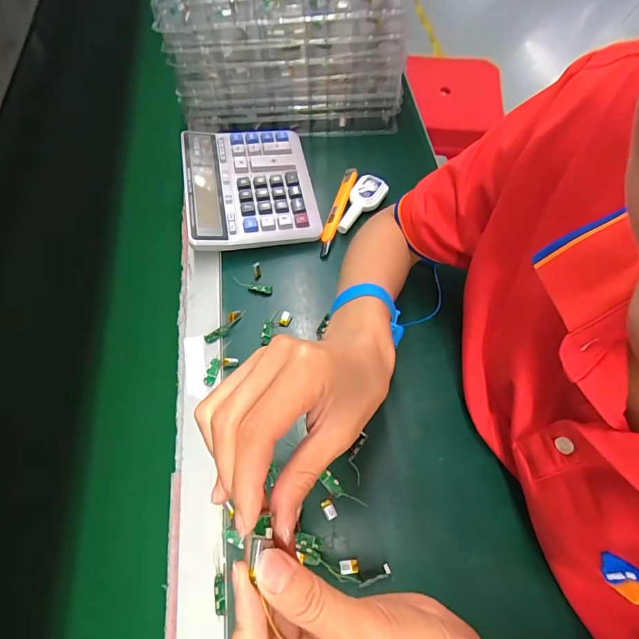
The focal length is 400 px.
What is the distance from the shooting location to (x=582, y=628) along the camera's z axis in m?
0.313

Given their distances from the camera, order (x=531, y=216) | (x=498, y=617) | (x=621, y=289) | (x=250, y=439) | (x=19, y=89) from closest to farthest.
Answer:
1. (x=250, y=439)
2. (x=621, y=289)
3. (x=531, y=216)
4. (x=498, y=617)
5. (x=19, y=89)

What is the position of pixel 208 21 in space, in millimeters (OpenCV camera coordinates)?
(-130, -352, 474)

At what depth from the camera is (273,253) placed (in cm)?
48.8

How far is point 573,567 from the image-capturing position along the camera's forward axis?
0.925 feet

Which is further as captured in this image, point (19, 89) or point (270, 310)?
point (19, 89)

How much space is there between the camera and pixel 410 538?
352 mm

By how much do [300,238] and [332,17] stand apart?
9.85 inches

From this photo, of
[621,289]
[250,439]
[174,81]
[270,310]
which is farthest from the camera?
[174,81]

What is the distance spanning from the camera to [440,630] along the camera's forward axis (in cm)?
18.1

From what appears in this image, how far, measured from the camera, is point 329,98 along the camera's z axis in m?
0.535

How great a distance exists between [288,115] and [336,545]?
520 mm

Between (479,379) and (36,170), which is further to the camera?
(36,170)

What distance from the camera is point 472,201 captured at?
316 millimetres

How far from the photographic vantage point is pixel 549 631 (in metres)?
0.314

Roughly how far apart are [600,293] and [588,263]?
18 mm

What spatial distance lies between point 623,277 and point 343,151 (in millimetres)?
462

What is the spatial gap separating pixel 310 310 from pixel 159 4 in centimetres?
38.3

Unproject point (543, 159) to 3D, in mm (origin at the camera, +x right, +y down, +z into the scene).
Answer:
(144, -103, 258)

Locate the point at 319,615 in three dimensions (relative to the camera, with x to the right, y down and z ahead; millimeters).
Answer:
(0, 124, 169)

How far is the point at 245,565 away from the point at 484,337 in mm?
264

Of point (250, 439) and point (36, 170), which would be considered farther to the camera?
point (36, 170)

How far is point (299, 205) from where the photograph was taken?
0.485 m
